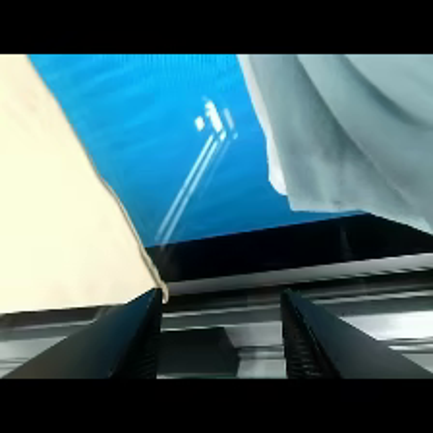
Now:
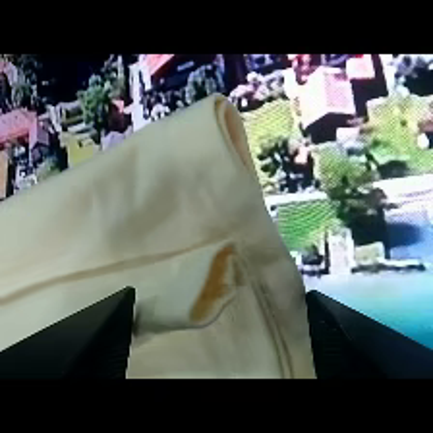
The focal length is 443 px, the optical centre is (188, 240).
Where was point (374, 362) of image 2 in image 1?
on the gripper
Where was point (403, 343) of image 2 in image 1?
on the gripper
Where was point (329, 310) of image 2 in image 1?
on the gripper
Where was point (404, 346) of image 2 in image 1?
on the gripper
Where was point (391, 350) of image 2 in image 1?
on the gripper
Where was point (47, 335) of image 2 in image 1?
on the gripper
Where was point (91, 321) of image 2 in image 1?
on the gripper
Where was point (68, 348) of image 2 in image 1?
on the gripper
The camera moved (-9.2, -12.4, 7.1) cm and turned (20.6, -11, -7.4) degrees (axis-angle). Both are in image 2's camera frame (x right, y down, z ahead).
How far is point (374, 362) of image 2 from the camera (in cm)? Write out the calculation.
In image 1: it moves with the camera, so can't triangulate
Depth ≈ 12.8 cm
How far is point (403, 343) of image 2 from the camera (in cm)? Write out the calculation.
In image 1: it moves with the camera, so can't triangulate
Depth ≈ 12.4 cm
